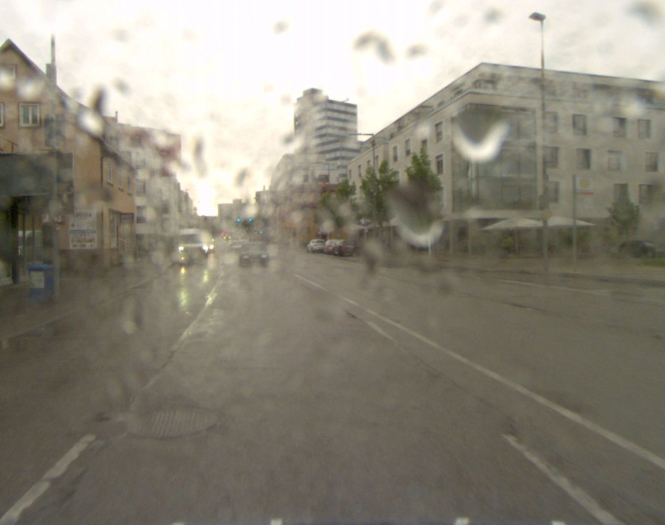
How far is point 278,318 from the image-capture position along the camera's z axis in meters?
11.9

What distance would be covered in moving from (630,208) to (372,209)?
22.3 metres

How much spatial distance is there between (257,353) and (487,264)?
31165 mm

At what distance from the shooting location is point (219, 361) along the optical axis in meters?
7.79

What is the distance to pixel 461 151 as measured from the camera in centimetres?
4768

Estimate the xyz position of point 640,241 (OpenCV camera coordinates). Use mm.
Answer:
(27648, -1938, 53303)

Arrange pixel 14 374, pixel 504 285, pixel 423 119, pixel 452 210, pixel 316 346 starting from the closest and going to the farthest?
pixel 14 374 → pixel 316 346 → pixel 504 285 → pixel 452 210 → pixel 423 119

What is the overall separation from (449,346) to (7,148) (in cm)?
2891

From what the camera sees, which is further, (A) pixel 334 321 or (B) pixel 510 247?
(B) pixel 510 247

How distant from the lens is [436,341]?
368 inches

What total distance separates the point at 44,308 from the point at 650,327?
13.8 m

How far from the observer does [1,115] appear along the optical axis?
31.6 m

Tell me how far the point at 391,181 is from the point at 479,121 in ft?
38.2

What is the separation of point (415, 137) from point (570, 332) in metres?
50.1

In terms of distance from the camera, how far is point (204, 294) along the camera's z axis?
17.5m

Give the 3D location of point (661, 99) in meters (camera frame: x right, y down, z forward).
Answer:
(31.76, -15.97, 56.93)

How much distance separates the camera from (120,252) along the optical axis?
3448 cm

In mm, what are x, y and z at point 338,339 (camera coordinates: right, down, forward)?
(49, 1337, 9684)

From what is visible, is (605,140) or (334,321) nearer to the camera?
(334,321)

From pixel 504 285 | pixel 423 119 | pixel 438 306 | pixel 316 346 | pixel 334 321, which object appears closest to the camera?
pixel 316 346

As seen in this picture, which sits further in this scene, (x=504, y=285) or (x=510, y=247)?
(x=510, y=247)

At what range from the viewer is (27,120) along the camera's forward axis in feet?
95.5

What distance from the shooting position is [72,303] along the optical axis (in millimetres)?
15301
